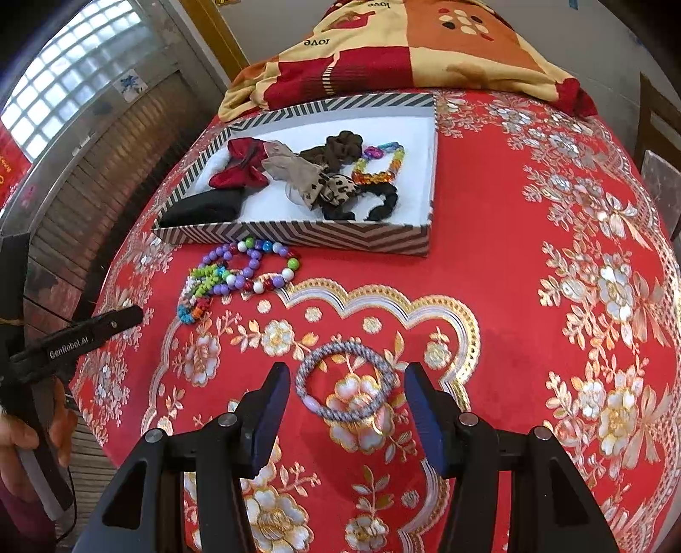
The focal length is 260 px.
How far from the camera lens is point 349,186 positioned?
20.8cm

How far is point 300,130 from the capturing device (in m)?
0.32

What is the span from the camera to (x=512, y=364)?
140mm

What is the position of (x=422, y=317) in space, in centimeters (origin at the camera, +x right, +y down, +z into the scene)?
(5.3, 1.0, 17.0)

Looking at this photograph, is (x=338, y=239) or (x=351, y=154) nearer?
(x=338, y=239)

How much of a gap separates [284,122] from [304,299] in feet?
0.99

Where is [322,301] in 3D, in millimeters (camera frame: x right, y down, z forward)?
(-15, 0, 196)

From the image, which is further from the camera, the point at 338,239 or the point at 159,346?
the point at 159,346

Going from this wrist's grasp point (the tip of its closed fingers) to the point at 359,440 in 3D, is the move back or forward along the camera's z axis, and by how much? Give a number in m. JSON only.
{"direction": "forward", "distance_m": 0.020}

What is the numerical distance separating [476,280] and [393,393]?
3.81 inches

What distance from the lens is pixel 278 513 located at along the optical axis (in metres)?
0.14

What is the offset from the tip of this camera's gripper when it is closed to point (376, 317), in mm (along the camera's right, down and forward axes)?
(22, -26, 50)

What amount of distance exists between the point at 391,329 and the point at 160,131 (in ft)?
2.47

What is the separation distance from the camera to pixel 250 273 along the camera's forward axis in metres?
0.22

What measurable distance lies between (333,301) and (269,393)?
0.11 m

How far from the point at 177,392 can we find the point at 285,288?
0.476 ft

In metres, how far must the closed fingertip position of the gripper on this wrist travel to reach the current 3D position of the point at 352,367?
0.04

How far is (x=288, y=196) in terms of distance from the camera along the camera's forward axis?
242 millimetres

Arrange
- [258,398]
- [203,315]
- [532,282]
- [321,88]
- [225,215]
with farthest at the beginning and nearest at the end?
[321,88] → [225,215] → [203,315] → [532,282] → [258,398]

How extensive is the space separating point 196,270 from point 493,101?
45.6 centimetres

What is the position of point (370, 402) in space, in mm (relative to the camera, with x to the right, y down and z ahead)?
(18, 63, 157)

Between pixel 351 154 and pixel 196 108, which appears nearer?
pixel 351 154

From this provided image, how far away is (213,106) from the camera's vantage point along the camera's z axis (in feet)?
1.90

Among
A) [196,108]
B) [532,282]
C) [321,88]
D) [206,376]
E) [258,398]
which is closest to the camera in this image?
[258,398]

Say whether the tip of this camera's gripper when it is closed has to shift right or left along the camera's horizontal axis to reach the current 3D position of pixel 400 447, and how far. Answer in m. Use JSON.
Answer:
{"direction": "right", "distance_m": 0.034}

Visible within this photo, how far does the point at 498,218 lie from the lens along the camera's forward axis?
18.3cm

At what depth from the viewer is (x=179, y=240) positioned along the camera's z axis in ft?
0.89
